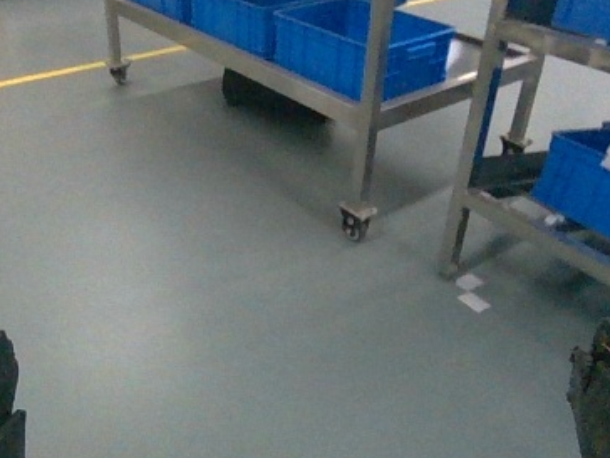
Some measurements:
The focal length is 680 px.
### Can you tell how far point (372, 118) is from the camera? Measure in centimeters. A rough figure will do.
174 centimeters

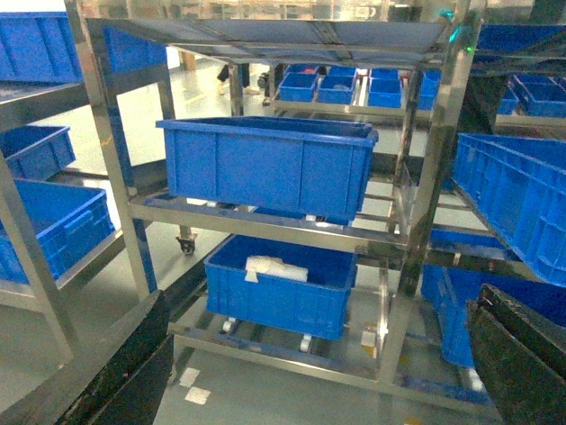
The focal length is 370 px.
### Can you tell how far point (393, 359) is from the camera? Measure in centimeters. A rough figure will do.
86 centimeters

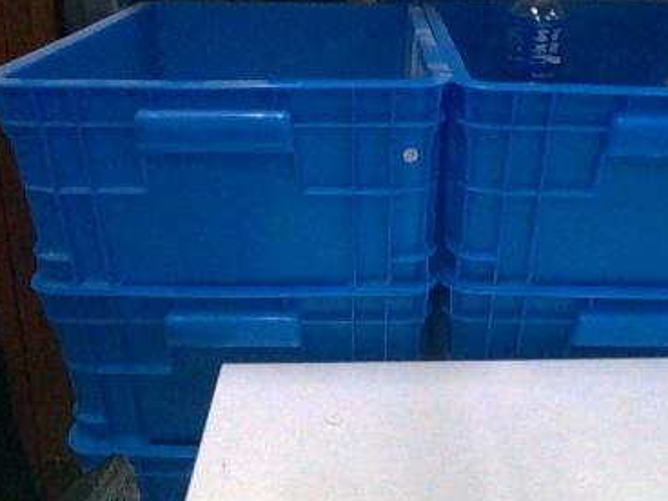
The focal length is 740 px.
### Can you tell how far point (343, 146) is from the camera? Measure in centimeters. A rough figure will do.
51 centimeters

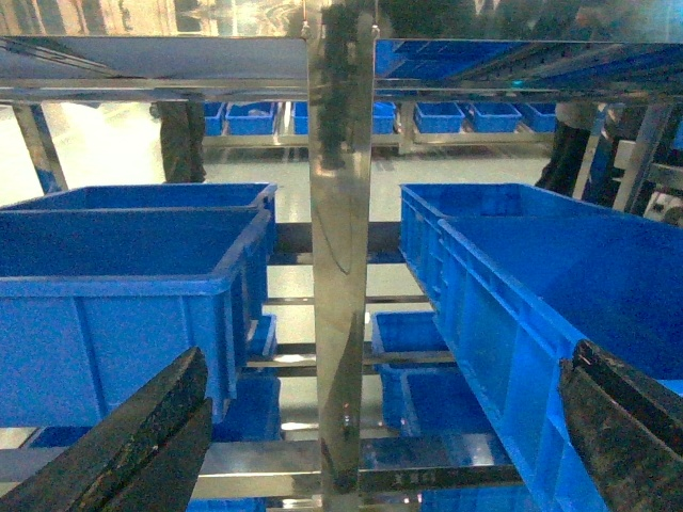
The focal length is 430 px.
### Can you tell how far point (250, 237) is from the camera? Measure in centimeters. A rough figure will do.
56 centimeters

